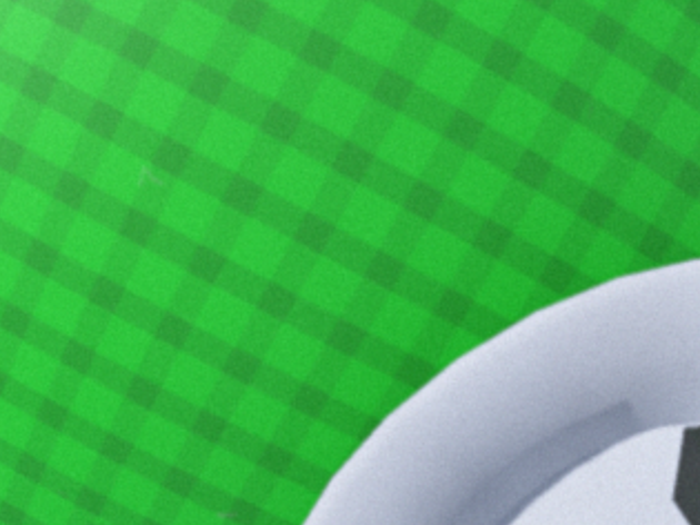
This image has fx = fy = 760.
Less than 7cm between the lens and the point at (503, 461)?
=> No.
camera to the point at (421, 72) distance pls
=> 10.8cm.
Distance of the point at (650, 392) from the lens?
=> 10.9cm.
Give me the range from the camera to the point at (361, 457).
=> 10.4cm.
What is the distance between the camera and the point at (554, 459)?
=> 11.5cm.
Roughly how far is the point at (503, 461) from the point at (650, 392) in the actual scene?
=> 2.5cm.
